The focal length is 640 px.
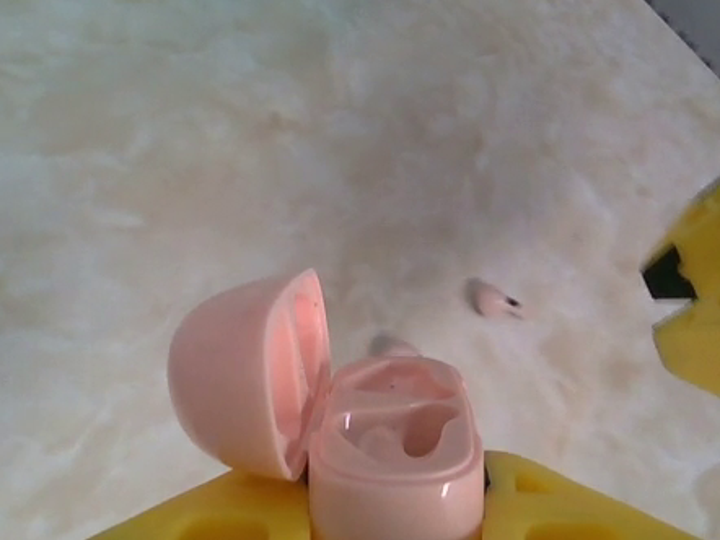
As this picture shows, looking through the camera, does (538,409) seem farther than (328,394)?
Yes

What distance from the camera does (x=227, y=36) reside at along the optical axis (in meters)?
0.302

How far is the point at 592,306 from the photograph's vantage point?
0.334 metres

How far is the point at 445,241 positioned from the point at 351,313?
68 mm

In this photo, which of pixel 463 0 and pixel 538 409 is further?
pixel 463 0

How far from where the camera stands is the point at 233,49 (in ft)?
0.986

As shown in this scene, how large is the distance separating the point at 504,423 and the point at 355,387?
0.204 m

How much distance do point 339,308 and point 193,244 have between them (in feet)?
0.209

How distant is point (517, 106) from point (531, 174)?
0.049 m

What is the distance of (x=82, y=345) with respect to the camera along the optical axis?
219 mm

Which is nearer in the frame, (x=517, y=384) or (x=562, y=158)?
(x=517, y=384)

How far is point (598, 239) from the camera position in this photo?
360mm

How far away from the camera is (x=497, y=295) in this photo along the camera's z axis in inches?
11.59

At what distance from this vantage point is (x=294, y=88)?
1.008 feet

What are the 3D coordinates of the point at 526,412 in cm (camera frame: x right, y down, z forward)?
(7.5, 6.4, 28.7)

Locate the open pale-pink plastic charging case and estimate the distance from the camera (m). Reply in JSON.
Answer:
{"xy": [391, 430], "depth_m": 0.083}

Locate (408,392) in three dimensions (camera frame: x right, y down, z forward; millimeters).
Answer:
(7, 17, 91)

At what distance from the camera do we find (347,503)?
0.231ft
